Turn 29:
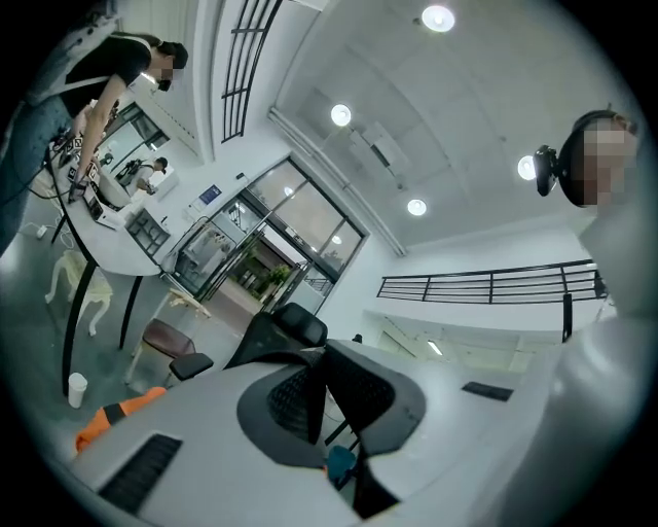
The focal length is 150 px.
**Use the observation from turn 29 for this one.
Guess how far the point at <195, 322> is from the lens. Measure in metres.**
2.02 meters

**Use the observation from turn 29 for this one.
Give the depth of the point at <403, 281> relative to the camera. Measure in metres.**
4.30 meters

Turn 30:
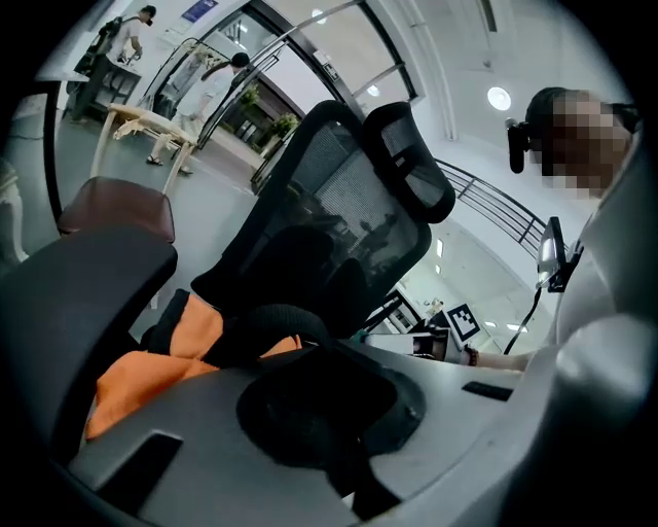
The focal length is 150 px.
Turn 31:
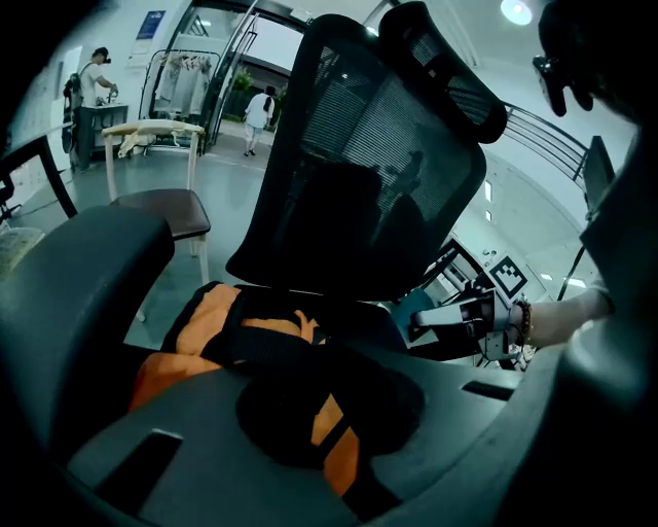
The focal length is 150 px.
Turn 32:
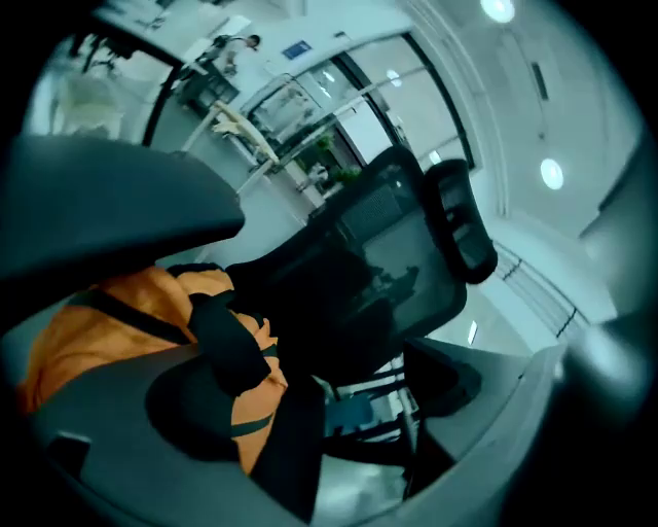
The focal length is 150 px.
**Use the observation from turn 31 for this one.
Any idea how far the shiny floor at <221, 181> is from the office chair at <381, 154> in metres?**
2.11 meters

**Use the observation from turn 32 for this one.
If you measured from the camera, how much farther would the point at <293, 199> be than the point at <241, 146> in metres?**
1.28 meters

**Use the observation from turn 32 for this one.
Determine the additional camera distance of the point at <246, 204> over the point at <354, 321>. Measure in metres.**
1.28 meters

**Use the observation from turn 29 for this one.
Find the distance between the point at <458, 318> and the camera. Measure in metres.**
2.41 meters

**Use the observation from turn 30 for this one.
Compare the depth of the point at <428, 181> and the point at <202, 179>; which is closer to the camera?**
the point at <428, 181>

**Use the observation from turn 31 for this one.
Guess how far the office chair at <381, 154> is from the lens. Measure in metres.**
0.22 meters

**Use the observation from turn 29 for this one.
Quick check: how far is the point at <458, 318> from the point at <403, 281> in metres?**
1.99 meters

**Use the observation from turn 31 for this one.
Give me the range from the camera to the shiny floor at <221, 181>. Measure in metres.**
1.56 meters

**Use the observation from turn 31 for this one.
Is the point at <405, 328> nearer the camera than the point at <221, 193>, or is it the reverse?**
the point at <405, 328>

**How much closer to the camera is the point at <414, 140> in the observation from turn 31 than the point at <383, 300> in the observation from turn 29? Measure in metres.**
4.02 meters

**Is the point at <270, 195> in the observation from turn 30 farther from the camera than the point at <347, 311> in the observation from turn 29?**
no

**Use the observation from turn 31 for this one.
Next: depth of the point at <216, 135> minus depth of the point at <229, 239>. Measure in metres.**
0.97 meters

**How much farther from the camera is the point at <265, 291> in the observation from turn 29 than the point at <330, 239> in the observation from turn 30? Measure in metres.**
4.16 meters

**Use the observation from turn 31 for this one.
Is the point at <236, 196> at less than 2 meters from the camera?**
yes

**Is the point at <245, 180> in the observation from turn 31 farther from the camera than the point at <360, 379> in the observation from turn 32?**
yes

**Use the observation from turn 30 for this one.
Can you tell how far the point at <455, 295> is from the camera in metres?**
5.51 meters

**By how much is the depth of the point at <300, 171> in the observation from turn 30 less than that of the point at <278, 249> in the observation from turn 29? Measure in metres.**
3.94 meters

